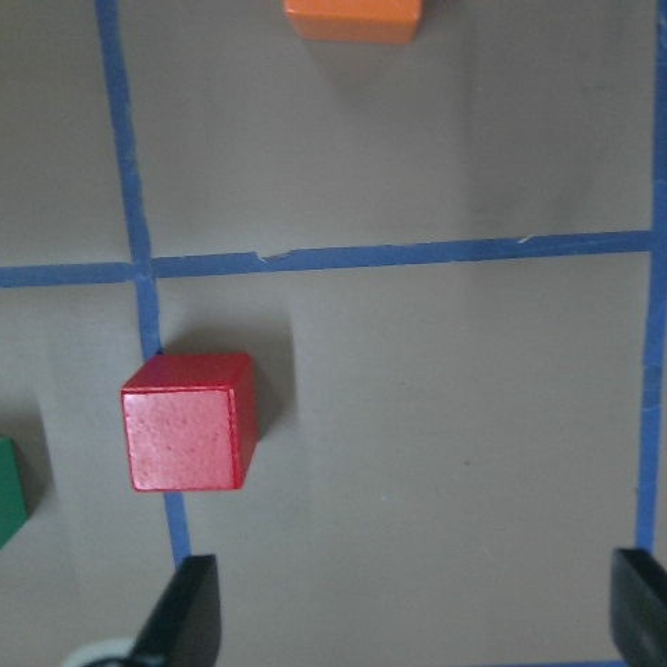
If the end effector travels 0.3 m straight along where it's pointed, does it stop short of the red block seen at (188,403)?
no
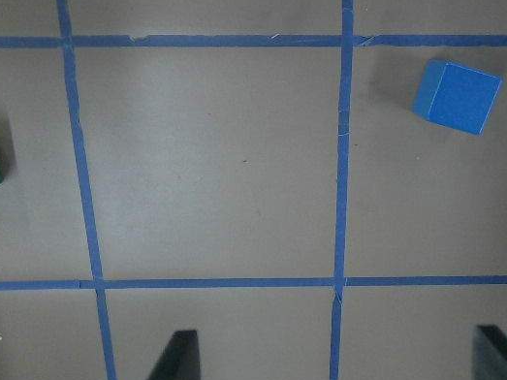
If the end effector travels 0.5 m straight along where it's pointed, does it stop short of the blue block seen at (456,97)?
no
